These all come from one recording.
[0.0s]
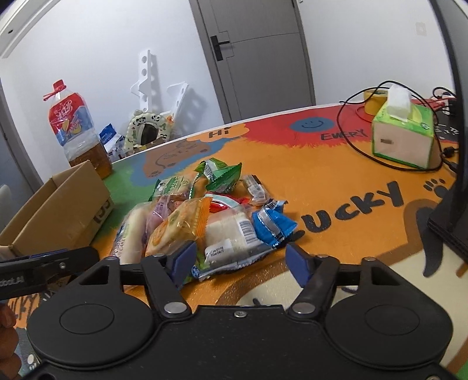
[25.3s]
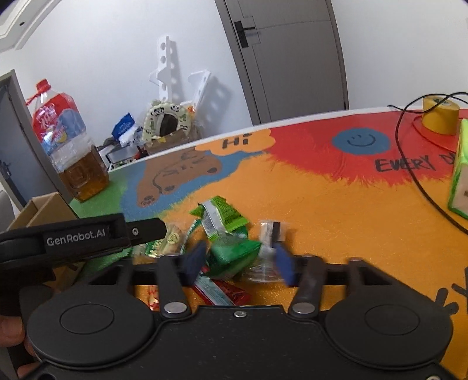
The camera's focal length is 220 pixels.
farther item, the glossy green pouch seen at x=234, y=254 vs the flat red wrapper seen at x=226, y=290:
the flat red wrapper
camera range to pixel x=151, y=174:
0.394 m
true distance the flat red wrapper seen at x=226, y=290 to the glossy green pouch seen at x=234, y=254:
0.042 m
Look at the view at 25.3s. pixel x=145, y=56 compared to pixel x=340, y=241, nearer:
pixel x=340, y=241
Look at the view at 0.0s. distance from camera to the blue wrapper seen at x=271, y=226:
0.201 m
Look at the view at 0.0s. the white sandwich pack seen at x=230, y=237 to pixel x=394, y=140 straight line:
0.259 m
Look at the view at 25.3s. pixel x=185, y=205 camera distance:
0.284 m
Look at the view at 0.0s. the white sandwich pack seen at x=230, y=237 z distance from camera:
0.192 m
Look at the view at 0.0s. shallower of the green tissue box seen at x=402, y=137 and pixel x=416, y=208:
pixel x=416, y=208
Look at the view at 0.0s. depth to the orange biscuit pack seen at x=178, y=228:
0.186 m
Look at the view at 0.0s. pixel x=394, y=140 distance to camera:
0.246 m
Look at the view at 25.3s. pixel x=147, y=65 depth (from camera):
1.504 m
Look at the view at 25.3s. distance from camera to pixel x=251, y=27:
1.317 m
